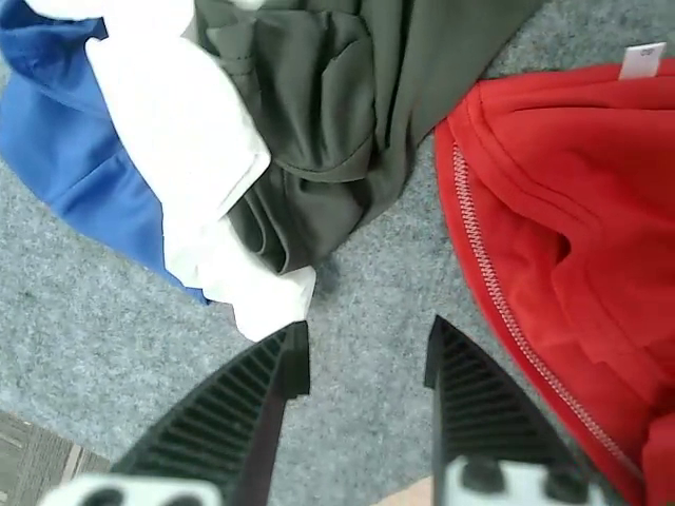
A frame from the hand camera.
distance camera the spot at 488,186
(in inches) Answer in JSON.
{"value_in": 8.9}
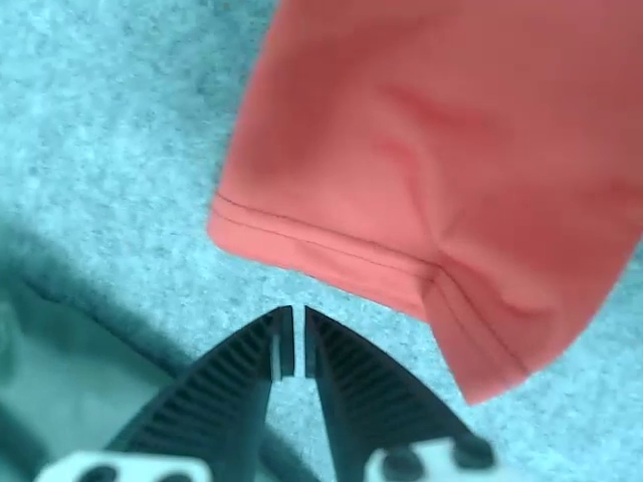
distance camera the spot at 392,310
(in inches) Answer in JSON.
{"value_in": 7.5}
